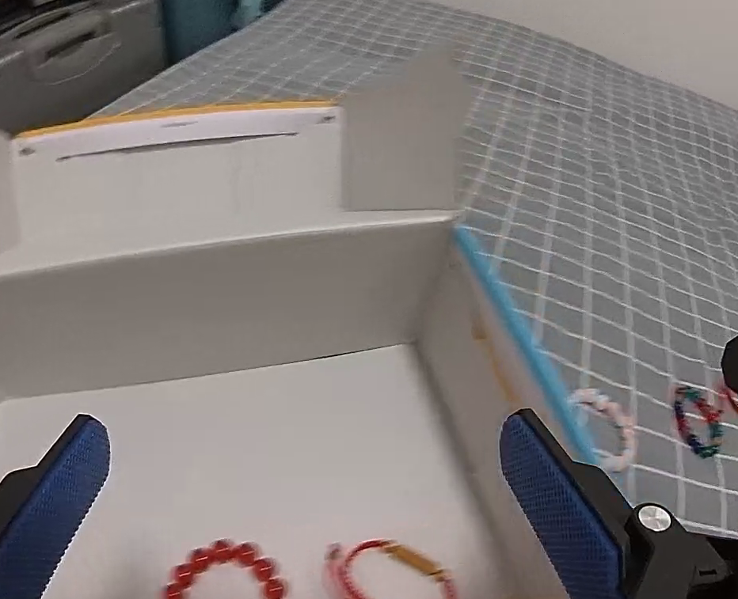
How far into the scene is the surface at 484,288, counting from the camera?
Estimated at 10.4 inches.
Is it the surface at 551,533 or the surface at 683,253 that's farther from the camera?
The surface at 683,253, I'd say.
Which is farther from the spot the photo was taken from, the surface at 283,69 or the surface at 492,354?
It would be the surface at 283,69.
The surface at 603,436: less than 30 inches from camera? Reply YES or NO.
YES
